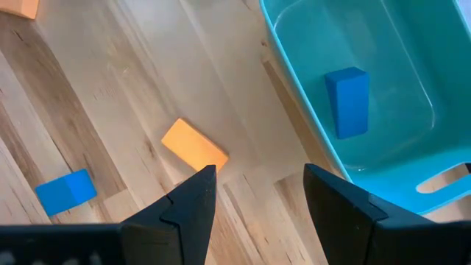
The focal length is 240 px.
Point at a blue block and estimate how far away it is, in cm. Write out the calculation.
Position in the image: (67, 191)
Endpoints: (60, 178), (72, 208)
Apparent size = √((72 − 60)² + (208 − 178)²) = 32 px
Actual size ≈ 2.9 cm
Depth = focal length × actual size / apparent size = 240 × 2.9 / 32 = 21.8 cm
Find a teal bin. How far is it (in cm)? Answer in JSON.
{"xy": [390, 59], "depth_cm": 23.3}
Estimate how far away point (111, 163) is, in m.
0.24
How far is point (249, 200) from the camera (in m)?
0.25
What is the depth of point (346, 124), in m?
0.23
